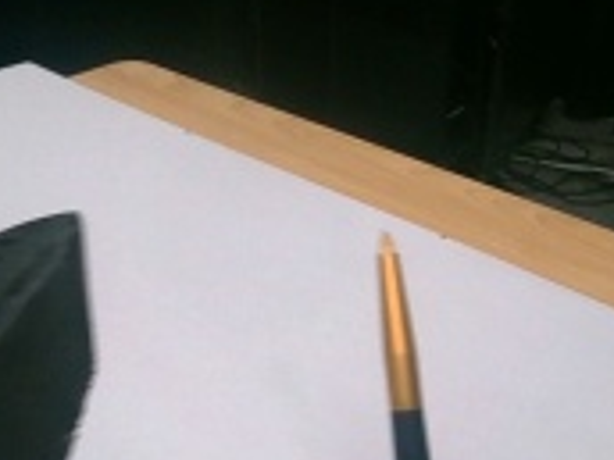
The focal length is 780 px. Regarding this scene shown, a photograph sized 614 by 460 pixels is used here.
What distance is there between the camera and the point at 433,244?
15.72 inches

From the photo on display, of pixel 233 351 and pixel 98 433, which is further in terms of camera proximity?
pixel 233 351

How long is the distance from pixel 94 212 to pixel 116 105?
0.486 feet

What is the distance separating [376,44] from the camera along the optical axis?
160.1cm

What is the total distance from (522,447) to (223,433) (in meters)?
0.110

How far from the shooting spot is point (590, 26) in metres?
1.823

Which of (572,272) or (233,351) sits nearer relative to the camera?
(233,351)

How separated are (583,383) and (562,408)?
0.020m

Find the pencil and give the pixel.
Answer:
(405, 440)

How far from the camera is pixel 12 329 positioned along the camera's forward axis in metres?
0.072

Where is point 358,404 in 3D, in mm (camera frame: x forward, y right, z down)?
(303, 20, 68)

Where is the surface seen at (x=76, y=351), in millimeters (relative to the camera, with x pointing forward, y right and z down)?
(88, -26, 14)

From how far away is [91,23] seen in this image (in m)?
1.189

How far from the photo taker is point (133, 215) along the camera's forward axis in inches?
16.60

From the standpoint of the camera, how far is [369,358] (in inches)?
12.85

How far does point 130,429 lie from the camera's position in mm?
291

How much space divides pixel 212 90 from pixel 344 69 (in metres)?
1.055

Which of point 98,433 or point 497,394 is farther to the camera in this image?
point 497,394
